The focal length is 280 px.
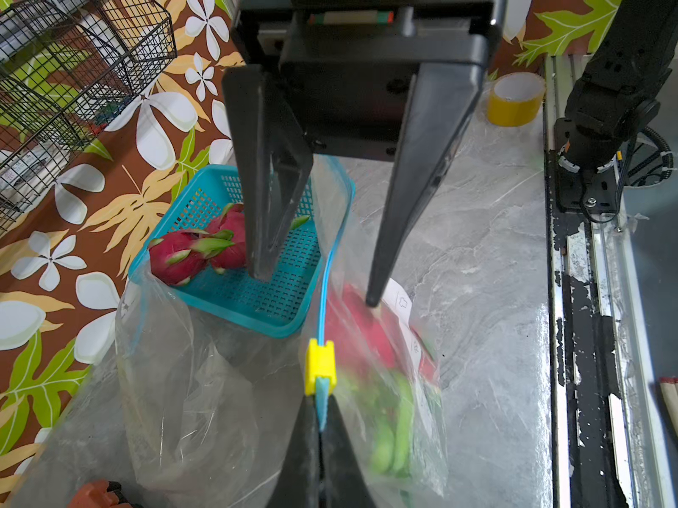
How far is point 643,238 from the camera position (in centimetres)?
42.5

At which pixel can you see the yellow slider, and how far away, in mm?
(320, 365), 91 mm

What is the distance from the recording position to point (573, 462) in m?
0.325

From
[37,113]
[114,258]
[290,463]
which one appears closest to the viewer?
[290,463]

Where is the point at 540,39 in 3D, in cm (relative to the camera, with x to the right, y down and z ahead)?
(43.9, -44.2, 65.6)

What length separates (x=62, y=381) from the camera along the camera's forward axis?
49.4 cm

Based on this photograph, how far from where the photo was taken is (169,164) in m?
0.634

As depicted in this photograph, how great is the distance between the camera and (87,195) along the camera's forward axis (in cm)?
49.1

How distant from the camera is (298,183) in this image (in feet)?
0.492

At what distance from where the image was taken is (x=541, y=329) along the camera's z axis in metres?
0.395

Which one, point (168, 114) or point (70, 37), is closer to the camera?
point (70, 37)

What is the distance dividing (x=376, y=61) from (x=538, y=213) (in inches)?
19.28

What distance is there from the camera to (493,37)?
9.6 cm

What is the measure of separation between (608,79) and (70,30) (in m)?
0.787

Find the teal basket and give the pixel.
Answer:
[248, 307]

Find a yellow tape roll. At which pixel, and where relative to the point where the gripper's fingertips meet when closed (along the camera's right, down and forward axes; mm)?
[515, 99], offset (334, -320, 462)

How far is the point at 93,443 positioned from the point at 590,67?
88.2cm

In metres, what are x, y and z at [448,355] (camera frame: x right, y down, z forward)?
(0.146, 0.129, 0.401)

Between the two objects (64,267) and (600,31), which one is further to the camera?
(600,31)

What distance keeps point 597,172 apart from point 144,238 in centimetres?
85.0
